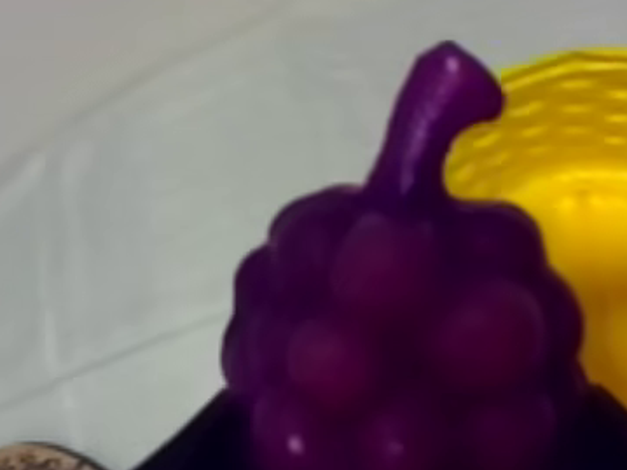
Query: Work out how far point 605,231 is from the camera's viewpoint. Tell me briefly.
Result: That's 35.1 cm.
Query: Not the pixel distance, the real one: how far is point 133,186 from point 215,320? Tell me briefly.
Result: I'd say 12.6 cm.
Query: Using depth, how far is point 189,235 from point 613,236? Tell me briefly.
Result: Estimated: 27.0 cm.
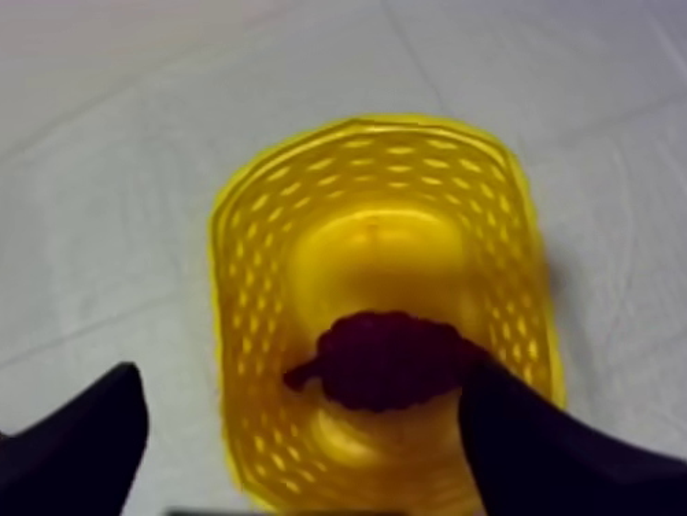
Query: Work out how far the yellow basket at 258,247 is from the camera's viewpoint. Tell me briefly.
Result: That's 33.6 cm.
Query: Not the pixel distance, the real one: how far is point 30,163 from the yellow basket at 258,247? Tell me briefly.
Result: I'd say 27.7 cm.
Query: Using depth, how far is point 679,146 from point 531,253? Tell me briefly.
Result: Estimated: 21.3 cm.
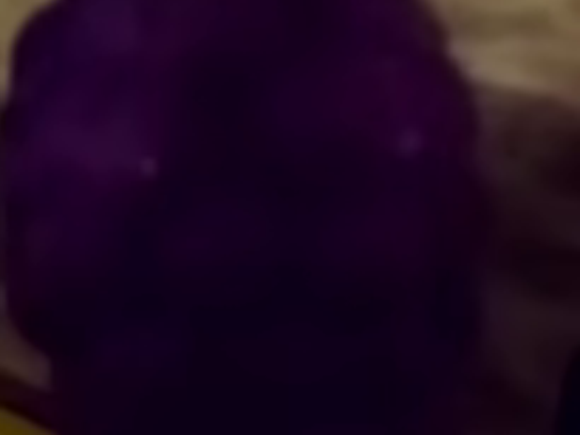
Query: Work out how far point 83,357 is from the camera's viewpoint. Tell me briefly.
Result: That's 13.3 cm.
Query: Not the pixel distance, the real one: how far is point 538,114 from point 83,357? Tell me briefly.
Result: I'd say 7.5 cm.
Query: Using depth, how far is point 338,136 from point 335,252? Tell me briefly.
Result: Estimated: 1.3 cm.
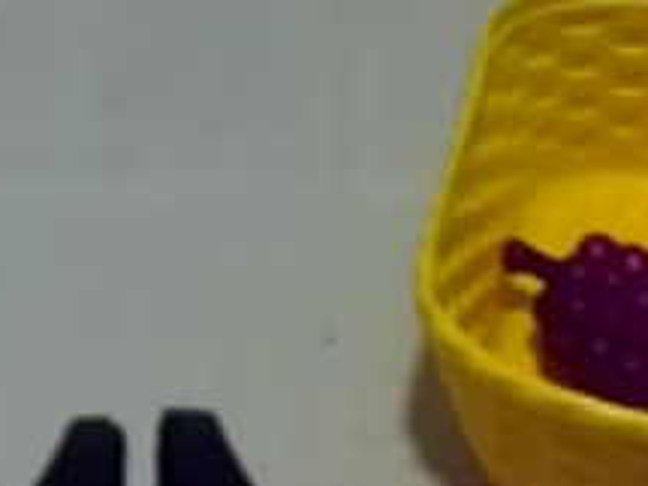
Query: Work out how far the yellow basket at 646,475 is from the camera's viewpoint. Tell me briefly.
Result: That's 36.3 cm.
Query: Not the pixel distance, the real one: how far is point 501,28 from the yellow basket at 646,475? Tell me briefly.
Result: I'd say 19.3 cm.
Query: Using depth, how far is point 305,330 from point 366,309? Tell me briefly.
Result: Estimated: 2.8 cm.
